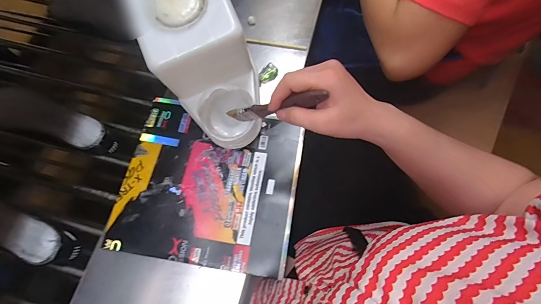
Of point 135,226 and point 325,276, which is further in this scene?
point 135,226

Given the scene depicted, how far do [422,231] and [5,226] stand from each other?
0.617 meters

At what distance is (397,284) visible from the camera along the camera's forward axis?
0.232 meters

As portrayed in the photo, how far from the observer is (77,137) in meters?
0.549

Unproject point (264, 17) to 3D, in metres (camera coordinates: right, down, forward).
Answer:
(-0.012, -0.280, 0.628)

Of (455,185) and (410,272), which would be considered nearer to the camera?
(410,272)

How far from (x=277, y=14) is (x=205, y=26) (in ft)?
0.987

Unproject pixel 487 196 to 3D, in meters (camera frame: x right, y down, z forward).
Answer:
(0.243, 0.049, 0.336)

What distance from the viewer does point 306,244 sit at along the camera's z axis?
0.528m

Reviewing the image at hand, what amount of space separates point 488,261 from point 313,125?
7.42 inches

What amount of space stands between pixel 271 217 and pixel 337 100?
0.777 feet

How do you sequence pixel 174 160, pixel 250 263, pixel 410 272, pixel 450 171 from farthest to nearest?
pixel 174 160
pixel 250 263
pixel 450 171
pixel 410 272

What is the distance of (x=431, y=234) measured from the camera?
0.864 feet

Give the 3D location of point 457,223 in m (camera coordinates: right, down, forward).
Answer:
(0.176, 0.067, 0.283)

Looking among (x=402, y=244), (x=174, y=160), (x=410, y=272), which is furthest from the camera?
(x=174, y=160)

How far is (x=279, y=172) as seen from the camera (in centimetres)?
50.6

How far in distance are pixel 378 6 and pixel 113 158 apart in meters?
0.516

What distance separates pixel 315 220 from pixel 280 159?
0.240 metres

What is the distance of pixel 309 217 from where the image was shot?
0.687m

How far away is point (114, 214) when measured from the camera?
474 mm

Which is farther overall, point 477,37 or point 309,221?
point 309,221

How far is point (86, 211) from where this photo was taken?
2.826 ft

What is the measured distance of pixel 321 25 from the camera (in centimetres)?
70.6
